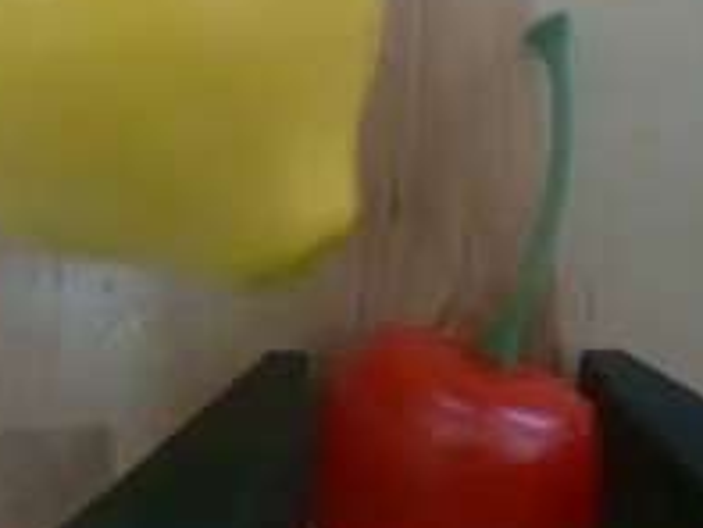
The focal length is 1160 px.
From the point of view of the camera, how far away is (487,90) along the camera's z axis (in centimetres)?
10.7

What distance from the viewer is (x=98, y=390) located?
0.109m

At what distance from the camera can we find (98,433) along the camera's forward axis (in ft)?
0.359

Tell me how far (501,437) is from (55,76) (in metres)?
0.044

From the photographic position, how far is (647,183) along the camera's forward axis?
0.353ft

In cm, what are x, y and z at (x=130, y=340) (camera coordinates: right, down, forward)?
(-2.1, 0.7, 10.9)

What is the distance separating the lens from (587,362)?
10.4 cm

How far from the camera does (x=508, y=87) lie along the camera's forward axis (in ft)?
0.351

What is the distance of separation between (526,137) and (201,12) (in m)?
0.044

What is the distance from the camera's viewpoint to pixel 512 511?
9.1 cm

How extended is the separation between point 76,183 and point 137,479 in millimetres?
20

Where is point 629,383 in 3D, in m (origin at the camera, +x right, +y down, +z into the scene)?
(0.023, 0.010, 0.098)

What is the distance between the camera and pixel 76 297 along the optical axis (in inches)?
4.27

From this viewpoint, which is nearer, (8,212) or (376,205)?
(8,212)

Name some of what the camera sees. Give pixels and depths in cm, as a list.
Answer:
- small red cherry (451, 483): 9.0 cm

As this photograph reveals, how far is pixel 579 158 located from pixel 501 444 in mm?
31

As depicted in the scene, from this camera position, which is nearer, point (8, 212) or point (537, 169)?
point (8, 212)
